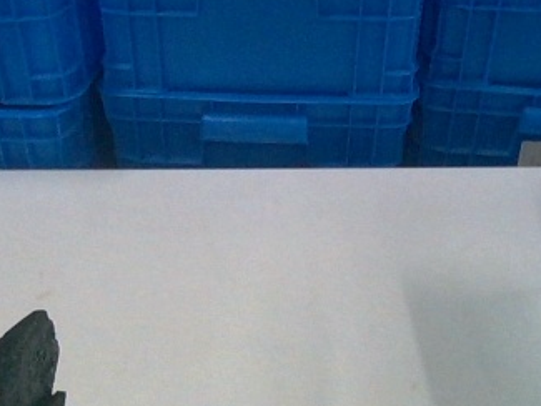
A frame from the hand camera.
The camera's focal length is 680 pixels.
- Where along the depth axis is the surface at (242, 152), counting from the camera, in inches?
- 26.4 inches
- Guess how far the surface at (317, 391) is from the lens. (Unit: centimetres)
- 40.8 centimetres
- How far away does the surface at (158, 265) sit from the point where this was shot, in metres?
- 0.512 metres
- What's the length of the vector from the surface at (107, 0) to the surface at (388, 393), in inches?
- 16.3 inches
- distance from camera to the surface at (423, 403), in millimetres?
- 399 millimetres
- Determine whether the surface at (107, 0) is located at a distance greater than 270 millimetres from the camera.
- Yes
